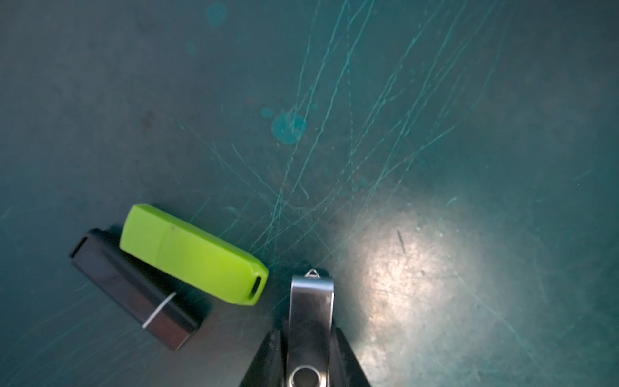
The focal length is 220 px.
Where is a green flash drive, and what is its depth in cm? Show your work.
Pixel: (177, 247)
Edges: (125, 222), (263, 289)
Apparent size = sqrt((263 - 125)^2 + (289 - 222)^2) = 153 px
Physical size: about 5.7 cm
Depth = focal length * physical size / apparent size = 220 * 5.7 / 153 = 8.2 cm
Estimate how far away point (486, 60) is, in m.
0.08
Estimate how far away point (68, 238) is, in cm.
9.2
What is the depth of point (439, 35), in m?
0.08
